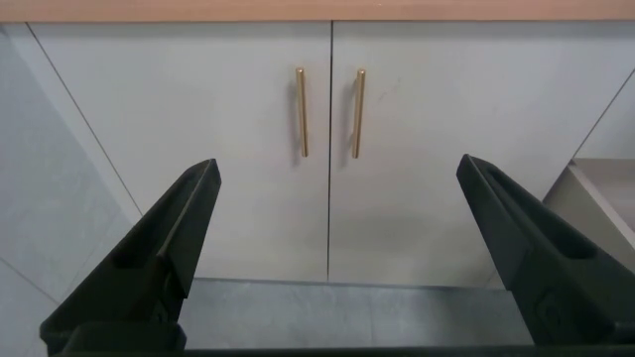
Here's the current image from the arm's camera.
* **more distant of the surface at (172, 78) / the surface at (285, 201):** The surface at (285, 201)
* **farther object (the surface at (269, 96) | the surface at (412, 254)):** The surface at (412, 254)
* **the surface at (150, 112) camera range:** 48.4 cm
* **closest to lens, the surface at (408, 17) or the surface at (262, 258):** The surface at (408, 17)
